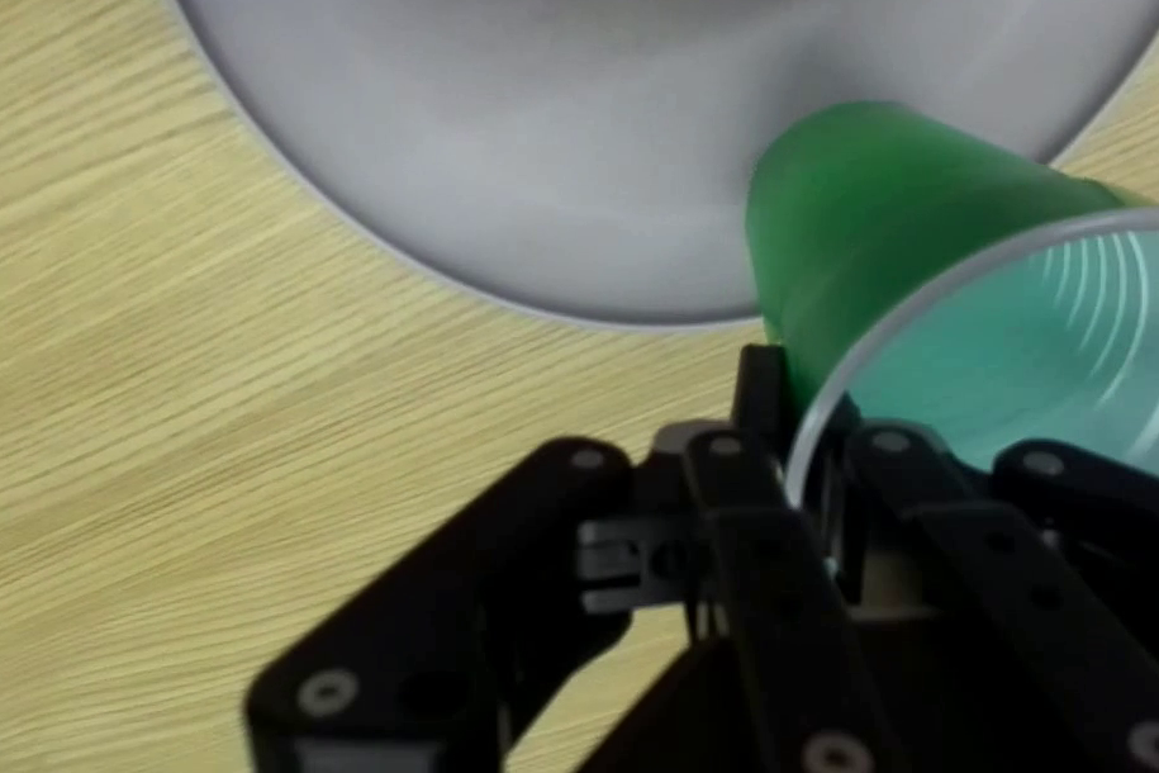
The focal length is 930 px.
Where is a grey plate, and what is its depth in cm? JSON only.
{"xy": [527, 90], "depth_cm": 26.4}
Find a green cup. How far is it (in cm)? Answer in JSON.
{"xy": [1017, 306], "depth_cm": 21.2}
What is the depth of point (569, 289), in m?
0.296
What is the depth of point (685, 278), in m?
0.293
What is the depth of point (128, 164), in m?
0.279
